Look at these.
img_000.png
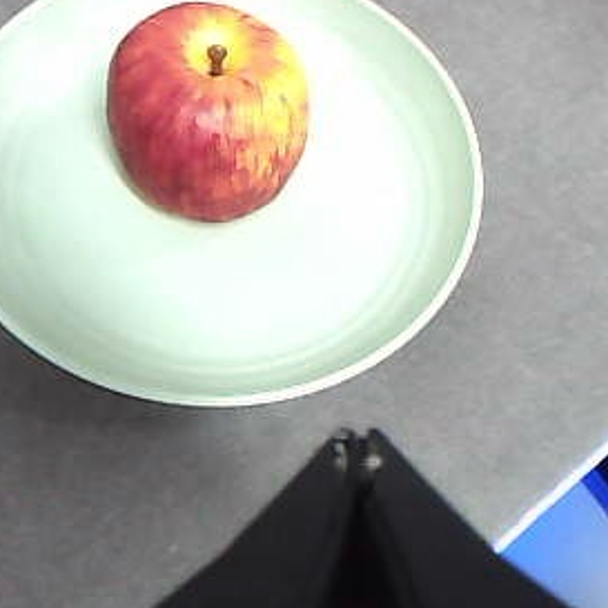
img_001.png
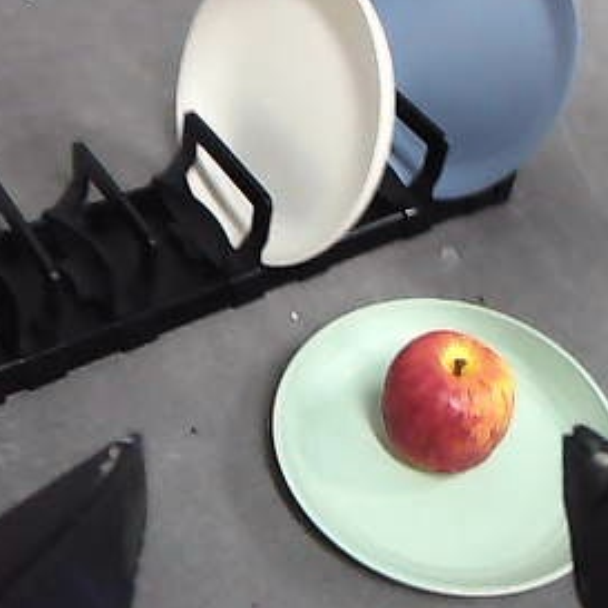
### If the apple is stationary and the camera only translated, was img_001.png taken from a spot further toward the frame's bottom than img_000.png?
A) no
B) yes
A)

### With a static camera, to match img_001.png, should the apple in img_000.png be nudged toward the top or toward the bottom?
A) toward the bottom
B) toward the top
A)

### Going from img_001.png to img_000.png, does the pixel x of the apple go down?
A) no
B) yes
B)

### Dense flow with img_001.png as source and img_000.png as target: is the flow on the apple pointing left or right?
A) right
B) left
B)

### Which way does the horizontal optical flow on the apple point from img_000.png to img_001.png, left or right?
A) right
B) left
A)

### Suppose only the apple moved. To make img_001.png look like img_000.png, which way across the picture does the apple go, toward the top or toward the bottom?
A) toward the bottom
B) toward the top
B)

